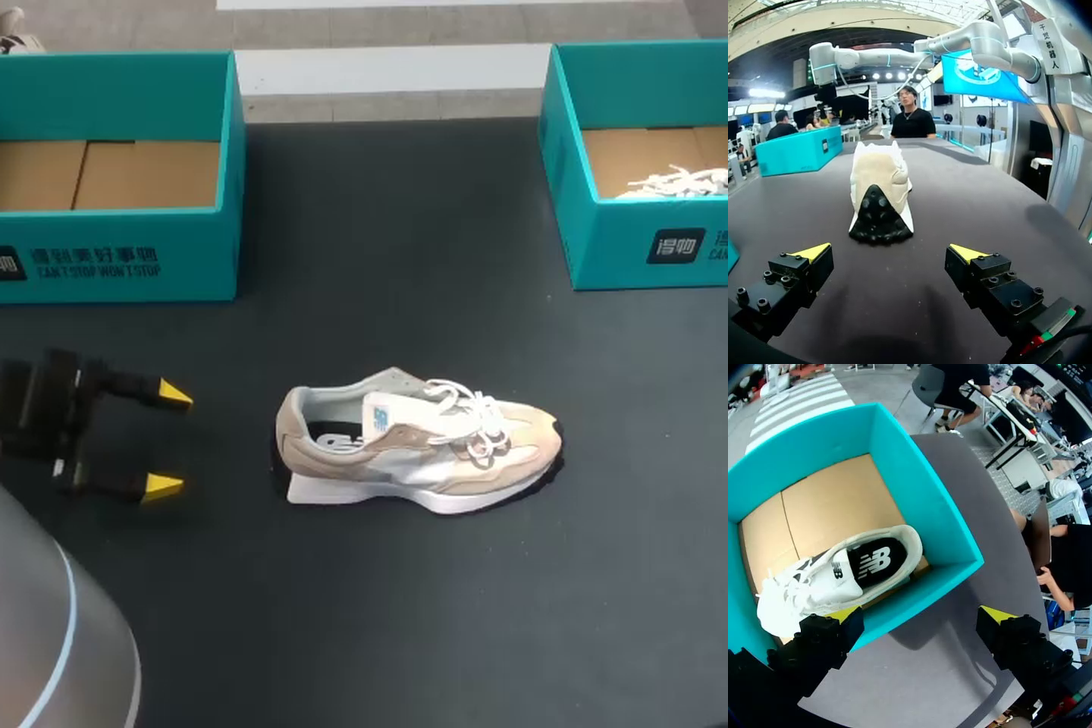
the shoe at <878, 190> camera distance	0.18 m
Euclidean the spot at <809, 181>–the spot at <992, 71>	1.85 m
depth at the spot at <870, 77>	5.72 m
the spot at <858, 243> distance from viewpoint	0.20 m
farther of the spot at <870, 179> and the spot at <992, 71>	the spot at <992, 71>
the spot at <795, 111> camera range	5.03 m
depth to the spot at <809, 181>	0.41 m
